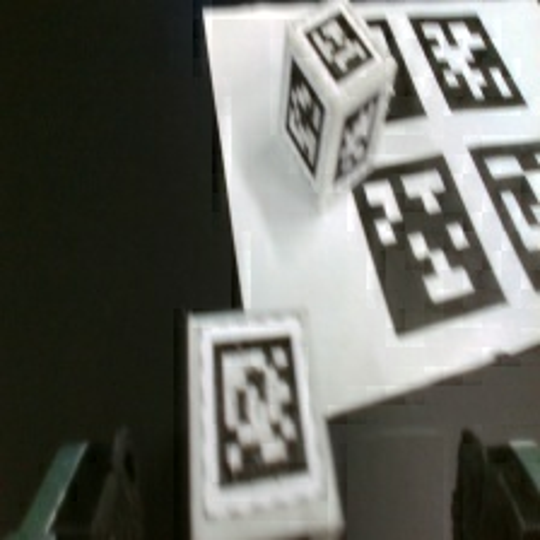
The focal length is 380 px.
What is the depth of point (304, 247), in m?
0.144
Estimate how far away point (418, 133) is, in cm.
17.7
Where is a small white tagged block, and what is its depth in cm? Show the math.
Position in the image: (261, 466)
Edges: (192, 428), (324, 425)
Span in the image = sqrt((324 - 192)**2 + (428 - 425)**2) = 132 px
Physical span ~ 2.9 cm
Depth = focal length * physical span / span in the image = 380 * 2.9 / 132 = 8.3 cm
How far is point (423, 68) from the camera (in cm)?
19.7
